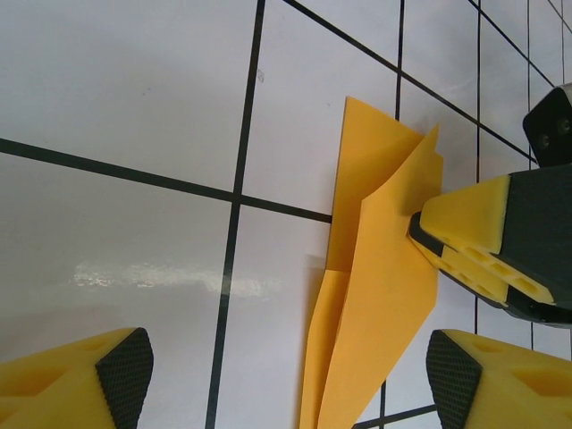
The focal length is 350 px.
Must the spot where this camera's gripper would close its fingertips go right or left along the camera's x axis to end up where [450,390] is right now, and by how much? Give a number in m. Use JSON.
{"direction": "right", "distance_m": 0.037}

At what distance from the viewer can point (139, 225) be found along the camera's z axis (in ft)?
0.396

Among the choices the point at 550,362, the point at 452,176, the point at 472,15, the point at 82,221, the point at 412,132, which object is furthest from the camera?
the point at 472,15

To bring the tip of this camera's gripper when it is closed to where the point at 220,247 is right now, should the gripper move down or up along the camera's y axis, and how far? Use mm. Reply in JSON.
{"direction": "up", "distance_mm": 22}

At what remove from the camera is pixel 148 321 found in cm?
12.0

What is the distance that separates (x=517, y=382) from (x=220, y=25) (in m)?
0.152

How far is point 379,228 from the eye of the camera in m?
0.184

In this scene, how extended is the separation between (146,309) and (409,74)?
0.203 m

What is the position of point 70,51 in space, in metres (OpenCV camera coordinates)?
(-0.069, -0.053, 0.112)

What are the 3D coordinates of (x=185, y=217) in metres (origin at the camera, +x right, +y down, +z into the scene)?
(-0.036, 0.000, 0.130)

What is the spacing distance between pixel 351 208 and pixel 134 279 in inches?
4.29

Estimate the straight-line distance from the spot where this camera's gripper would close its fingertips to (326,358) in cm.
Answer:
8.0

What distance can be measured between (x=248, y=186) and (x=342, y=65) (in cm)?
9.0

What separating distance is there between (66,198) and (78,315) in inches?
1.42

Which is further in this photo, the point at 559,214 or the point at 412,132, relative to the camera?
the point at 412,132

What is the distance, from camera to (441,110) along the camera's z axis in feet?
0.794

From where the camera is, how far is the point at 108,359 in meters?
0.074

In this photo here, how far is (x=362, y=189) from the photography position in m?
0.188

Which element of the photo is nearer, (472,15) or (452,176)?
(452,176)

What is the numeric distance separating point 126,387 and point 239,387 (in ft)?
0.214

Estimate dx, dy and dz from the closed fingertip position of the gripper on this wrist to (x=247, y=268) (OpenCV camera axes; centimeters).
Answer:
(-1.7, -1.3, 5.1)

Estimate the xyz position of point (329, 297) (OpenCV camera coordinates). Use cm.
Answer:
(2.1, 3.8, 16.7)

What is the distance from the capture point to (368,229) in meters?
0.178

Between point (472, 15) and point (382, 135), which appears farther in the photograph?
point (472, 15)

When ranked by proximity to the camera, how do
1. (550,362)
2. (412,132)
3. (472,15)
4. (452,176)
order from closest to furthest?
1. (550,362)
2. (412,132)
3. (452,176)
4. (472,15)

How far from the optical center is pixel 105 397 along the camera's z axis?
73 millimetres

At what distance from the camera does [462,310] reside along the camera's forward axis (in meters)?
0.240
